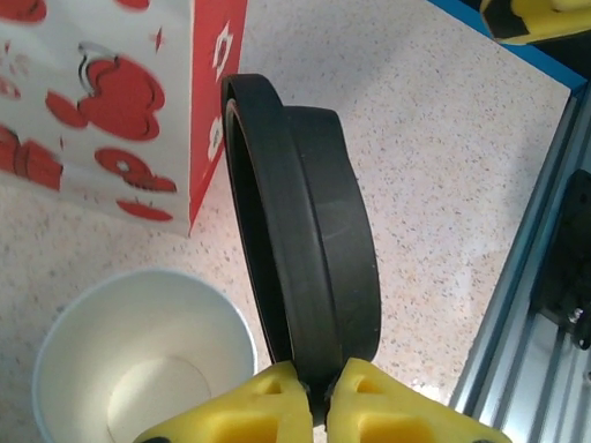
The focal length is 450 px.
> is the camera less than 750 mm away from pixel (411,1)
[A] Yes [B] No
[A]
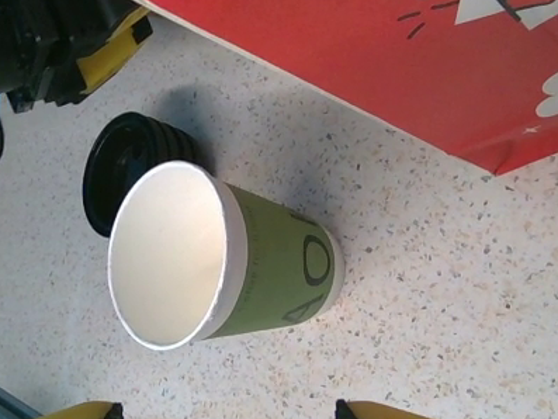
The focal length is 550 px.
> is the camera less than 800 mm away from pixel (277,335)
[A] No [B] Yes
[B]
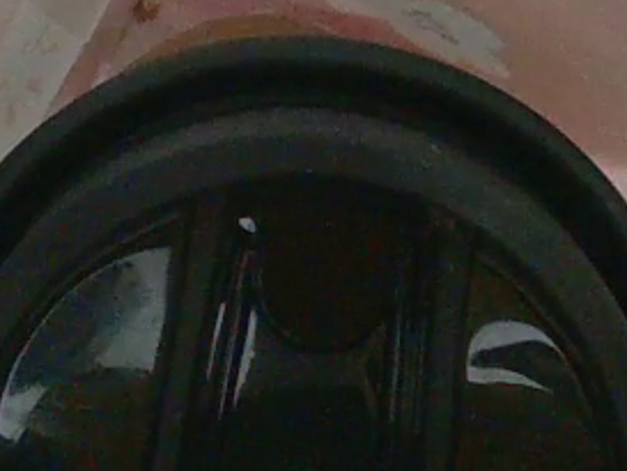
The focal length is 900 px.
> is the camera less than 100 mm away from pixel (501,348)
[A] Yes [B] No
[A]
